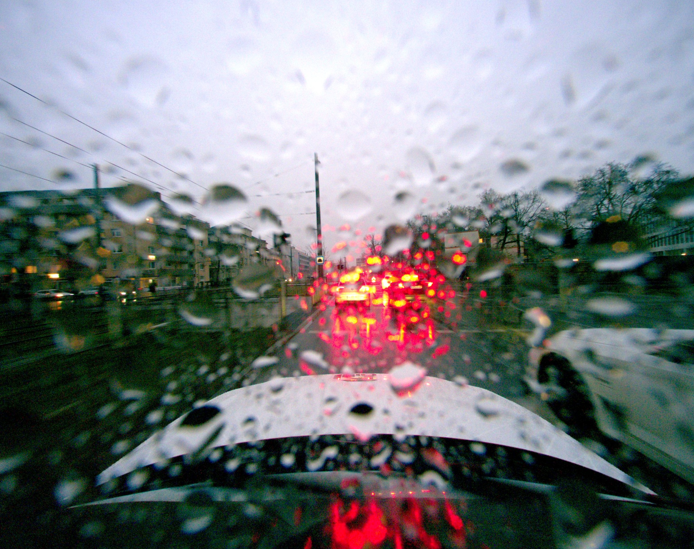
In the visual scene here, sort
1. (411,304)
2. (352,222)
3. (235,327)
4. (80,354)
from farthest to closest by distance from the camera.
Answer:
1. (352,222)
2. (411,304)
3. (235,327)
4. (80,354)

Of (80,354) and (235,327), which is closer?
(80,354)

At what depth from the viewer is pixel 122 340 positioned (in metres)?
6.58

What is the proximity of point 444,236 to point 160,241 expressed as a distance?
54.0 m

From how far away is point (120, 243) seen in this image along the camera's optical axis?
45553mm

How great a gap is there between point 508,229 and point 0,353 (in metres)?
36.3

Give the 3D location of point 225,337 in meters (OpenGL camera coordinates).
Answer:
(-2.92, -1.50, -6.41)

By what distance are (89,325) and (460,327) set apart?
12.5 metres

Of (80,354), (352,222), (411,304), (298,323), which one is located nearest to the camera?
(80,354)

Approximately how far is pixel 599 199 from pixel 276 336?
60.6 m

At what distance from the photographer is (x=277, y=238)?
948cm

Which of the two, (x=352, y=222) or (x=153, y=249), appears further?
(x=153, y=249)

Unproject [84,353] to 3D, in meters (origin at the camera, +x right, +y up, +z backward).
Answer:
(-5.39, -1.60, -5.52)

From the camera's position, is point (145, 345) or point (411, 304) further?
point (411, 304)

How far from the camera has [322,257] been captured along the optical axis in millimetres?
18105

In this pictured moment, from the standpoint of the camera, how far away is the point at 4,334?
8.56 m

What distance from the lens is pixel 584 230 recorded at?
158 feet

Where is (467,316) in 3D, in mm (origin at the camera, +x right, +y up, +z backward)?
(4268, -1462, -9168)

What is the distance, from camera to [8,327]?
9943mm

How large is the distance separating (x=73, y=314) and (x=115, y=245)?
135 ft

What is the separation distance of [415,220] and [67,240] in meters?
68.6

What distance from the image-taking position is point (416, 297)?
11248 mm

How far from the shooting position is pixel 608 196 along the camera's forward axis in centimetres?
4501
